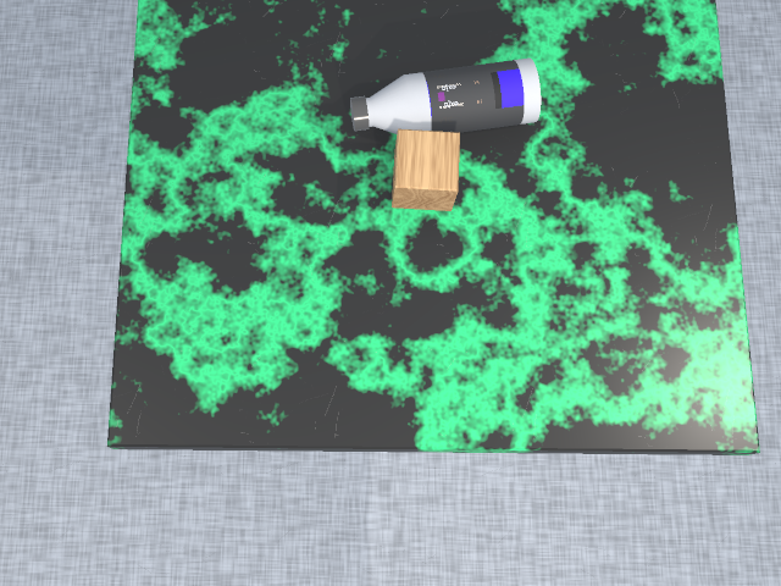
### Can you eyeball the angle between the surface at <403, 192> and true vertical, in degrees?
2

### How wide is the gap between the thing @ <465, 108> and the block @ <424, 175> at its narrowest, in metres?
0.004

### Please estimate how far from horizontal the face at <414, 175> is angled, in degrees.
0

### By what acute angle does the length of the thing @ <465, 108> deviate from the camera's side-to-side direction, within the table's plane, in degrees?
9

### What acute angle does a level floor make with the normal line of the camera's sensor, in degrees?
75

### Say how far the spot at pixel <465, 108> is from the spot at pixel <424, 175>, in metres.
0.075

